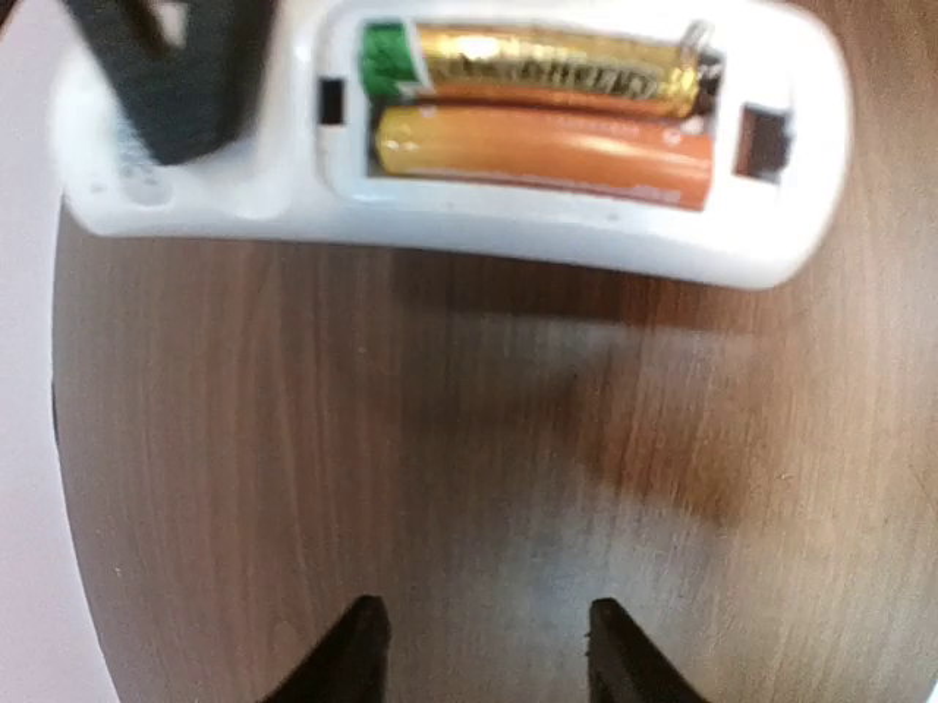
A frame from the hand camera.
**In the gripper's own frame, what is the left/right and up/down move toward the golden battery @ (557, 60)?**
0.8 cm to the right, then 9.9 cm up.

**In image space from the wrist cam, does the gripper go up or down toward the remote control @ (586, 242)?**
Up.

**Sideways move to line up with the remote control @ (586, 242), please.**
1.3 cm to the right.

